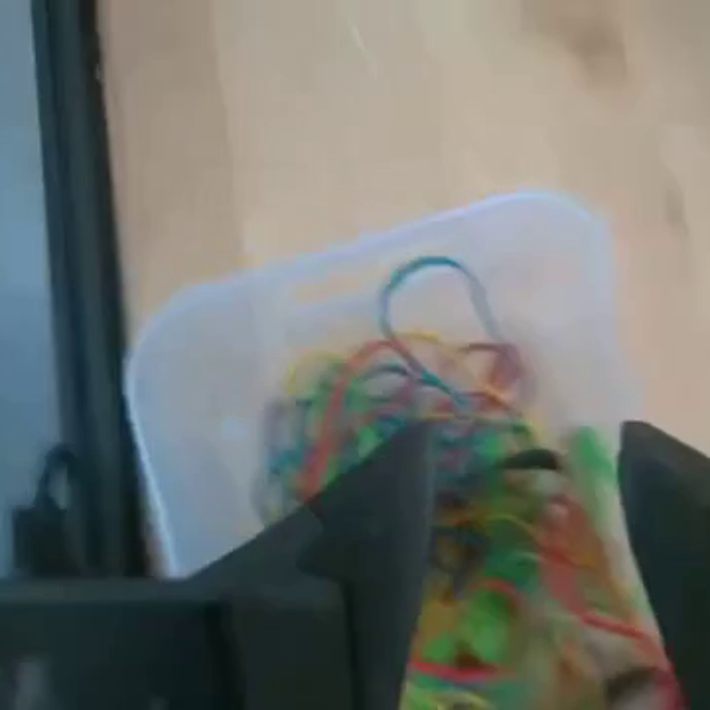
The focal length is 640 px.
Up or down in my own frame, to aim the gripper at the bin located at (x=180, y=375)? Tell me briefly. It's down in the gripper's frame.
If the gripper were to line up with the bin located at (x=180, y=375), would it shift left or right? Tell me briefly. The bin located at (x=180, y=375)? left.
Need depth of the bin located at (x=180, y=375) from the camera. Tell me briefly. Somewhere near 0.24 m.
